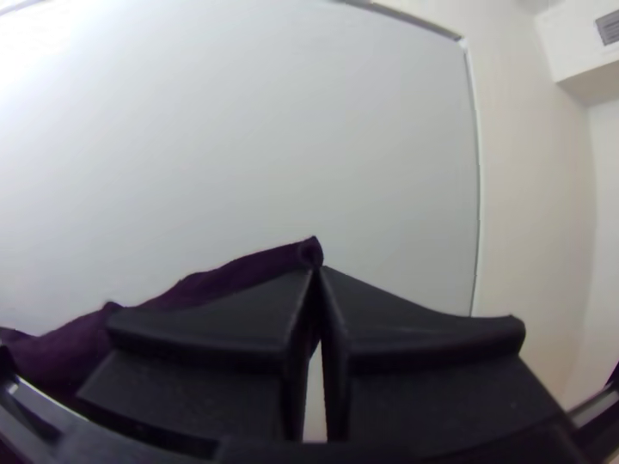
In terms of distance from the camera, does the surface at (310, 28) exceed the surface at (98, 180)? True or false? True
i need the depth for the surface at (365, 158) It's 59.0 cm away.
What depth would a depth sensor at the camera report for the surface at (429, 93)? The camera is 62.6 cm from the surface at (429, 93).
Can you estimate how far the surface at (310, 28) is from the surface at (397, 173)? Around 38.1 cm.
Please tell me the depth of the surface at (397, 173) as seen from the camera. I'd estimate 61.1 cm.
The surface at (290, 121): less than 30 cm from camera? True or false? False
